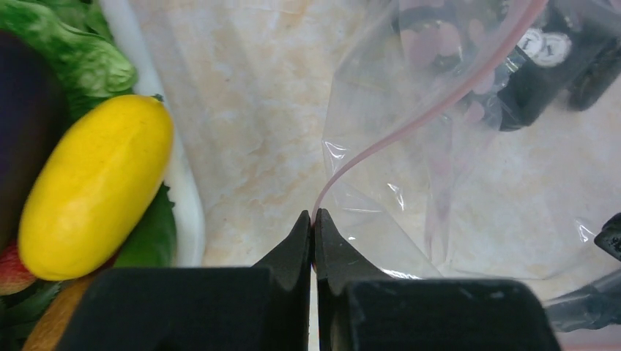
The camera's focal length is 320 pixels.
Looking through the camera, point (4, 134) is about 149 millimetres away.
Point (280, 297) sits 43 millimetres from the camera.
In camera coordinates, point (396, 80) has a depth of 390 millimetres.
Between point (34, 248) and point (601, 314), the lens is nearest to point (34, 248).
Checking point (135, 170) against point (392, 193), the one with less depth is point (135, 170).
